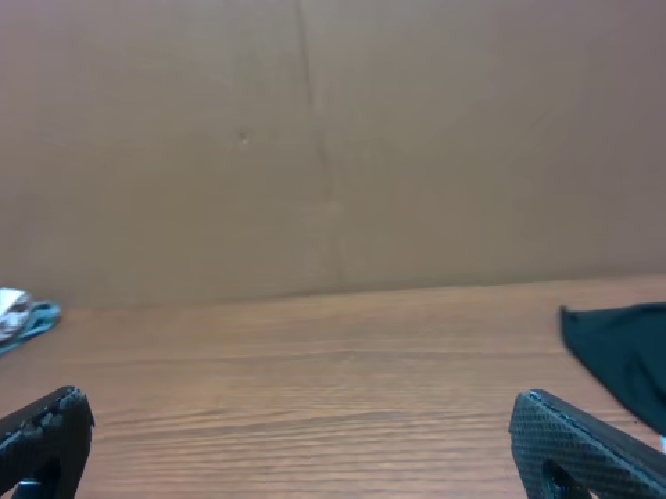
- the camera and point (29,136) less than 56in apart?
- Yep
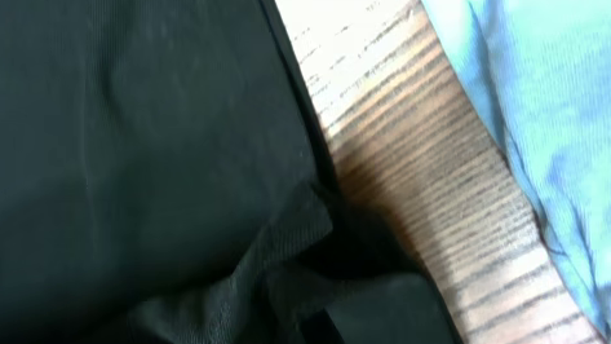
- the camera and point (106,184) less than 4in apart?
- Nope
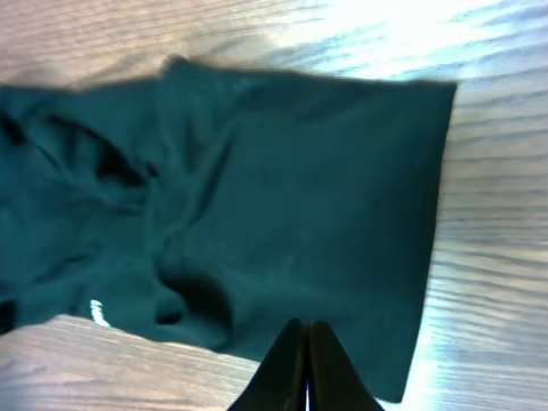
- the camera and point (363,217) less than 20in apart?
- Yep
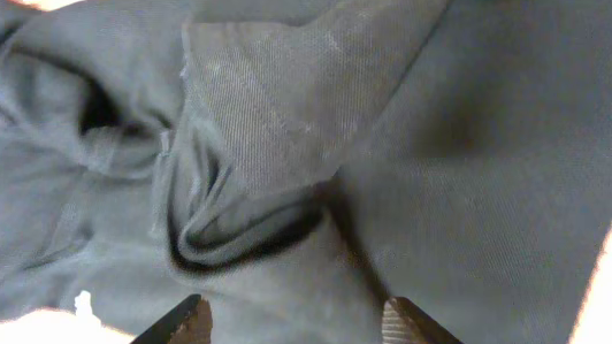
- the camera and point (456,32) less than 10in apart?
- Yep
